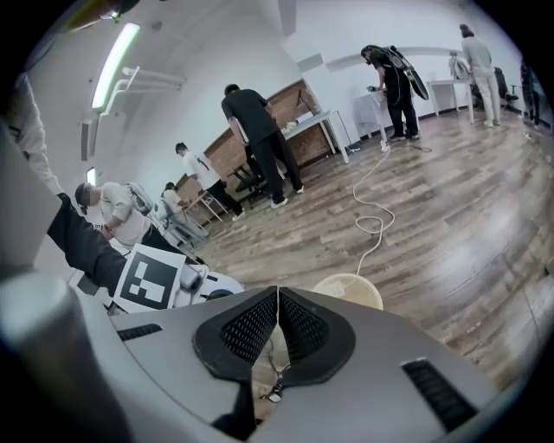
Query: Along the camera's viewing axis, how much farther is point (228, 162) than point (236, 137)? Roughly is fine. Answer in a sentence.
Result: The front-to-back separation from point (236, 137) back to point (228, 162) is 110 centimetres.
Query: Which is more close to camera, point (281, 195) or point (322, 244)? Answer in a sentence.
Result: Of the two, point (281, 195) and point (322, 244), the one nearest the camera is point (322, 244).
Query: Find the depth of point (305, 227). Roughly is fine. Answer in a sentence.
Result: The depth of point (305, 227) is 119 centimetres.
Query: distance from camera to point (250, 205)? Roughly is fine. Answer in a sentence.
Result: The distance from the camera to point (250, 205) is 242 centimetres.
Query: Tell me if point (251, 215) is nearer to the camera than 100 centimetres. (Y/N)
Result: N
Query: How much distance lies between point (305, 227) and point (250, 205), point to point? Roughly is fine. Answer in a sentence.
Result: The vector from point (305, 227) to point (250, 205) has a length of 151 centimetres.
